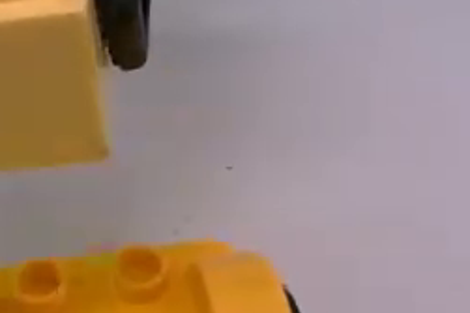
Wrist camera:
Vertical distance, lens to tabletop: 12 cm
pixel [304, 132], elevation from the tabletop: 0 cm
